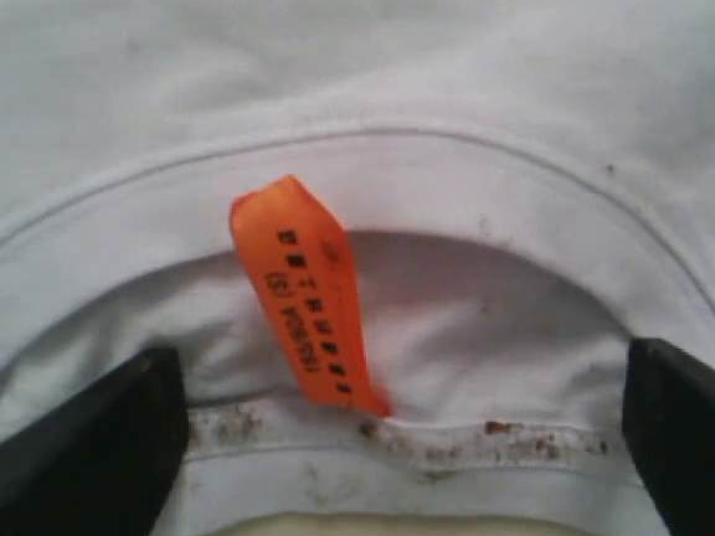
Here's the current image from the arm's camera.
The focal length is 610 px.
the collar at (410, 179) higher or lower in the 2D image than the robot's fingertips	higher
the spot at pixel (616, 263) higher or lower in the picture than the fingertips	higher
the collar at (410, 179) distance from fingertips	41 millimeters
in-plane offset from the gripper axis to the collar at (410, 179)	right 1 millimeter, then up 41 millimeters
